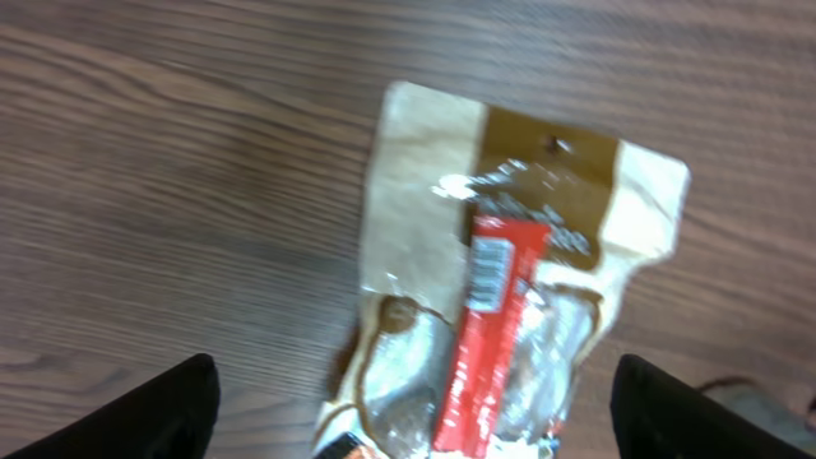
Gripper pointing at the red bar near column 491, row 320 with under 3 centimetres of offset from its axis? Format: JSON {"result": false}
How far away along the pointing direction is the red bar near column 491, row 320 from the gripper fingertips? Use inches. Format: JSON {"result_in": 3.1}
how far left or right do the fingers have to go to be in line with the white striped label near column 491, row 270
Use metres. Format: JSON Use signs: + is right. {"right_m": 0.036}
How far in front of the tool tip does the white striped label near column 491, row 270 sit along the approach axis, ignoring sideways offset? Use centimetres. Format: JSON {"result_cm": 8.2}
